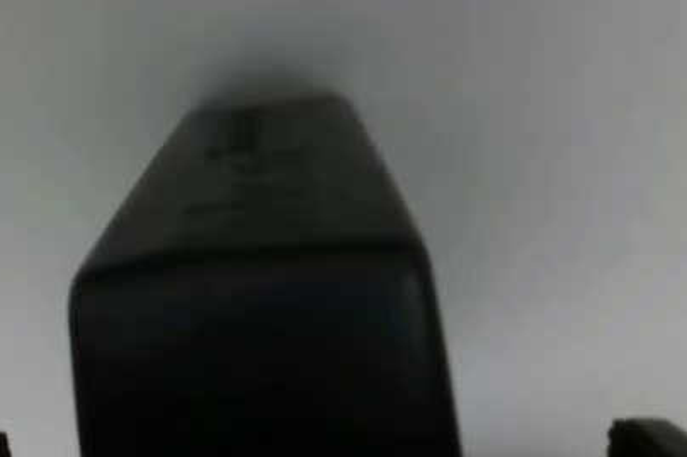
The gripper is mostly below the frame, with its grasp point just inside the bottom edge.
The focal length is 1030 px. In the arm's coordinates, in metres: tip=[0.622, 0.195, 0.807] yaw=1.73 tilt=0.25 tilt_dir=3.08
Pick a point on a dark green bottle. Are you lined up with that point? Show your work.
Dark green bottle: pixel (262, 286)
Where the gripper would land: (278, 309)
Offset right in the picture ≈ -0.007 m
Offset up in the picture ≈ 0.028 m
Picture right, in the arm's axes = (cos(yaw), sin(yaw)) = (cos(1.73), sin(1.73)) = (-0.159, 0.987)
Picture up, in the arm's axes = (-sin(yaw), cos(yaw)) = (-0.987, -0.159)
Move = offset right · picture right + offset up · picture up = -0.007 · (-0.159, 0.987) + 0.028 · (-0.987, -0.159) = (-0.027, -0.011) m
New position = tip + move = (0.622, 0.195) + (-0.027, -0.011) = (0.595, 0.184) m
Length of the move = √((-0.027)² + (-0.011)²) = 0.029 m
Lined up (within 0.02 m)? 0.029 ≥ 0.02, so no
